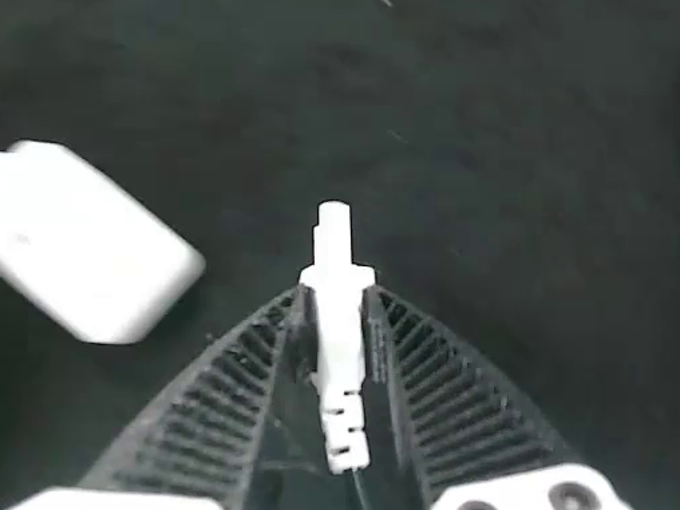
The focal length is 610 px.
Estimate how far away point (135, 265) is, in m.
0.141
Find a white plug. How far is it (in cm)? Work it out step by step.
Position in the image: (48, 221)
Opposite edges: (23, 294), (112, 184)
Apparent size = √((112 - 23)² + (294 - 184)²) = 141 px
Actual size ≈ 3.2 cm
Distance = focal length × actual size / apparent size = 610 × 3.2 / 141 = 13.8 cm
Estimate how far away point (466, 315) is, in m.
0.171
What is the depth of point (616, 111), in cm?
18.8
